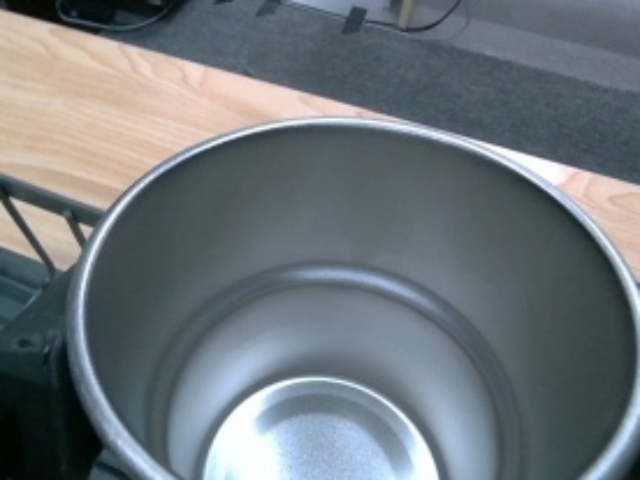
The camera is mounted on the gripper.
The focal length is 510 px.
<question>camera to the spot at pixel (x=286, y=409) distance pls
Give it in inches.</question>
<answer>About 4.5 in.</answer>
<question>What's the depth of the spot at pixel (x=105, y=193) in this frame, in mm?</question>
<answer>About 281 mm.</answer>
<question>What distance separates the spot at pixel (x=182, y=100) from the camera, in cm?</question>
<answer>About 32.8 cm.</answer>
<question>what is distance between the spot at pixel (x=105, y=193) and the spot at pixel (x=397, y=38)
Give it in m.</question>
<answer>About 1.310 m.</answer>
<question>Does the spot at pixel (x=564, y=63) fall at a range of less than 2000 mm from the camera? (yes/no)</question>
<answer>Yes.</answer>
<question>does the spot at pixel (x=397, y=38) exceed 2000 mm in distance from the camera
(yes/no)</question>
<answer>No.</answer>
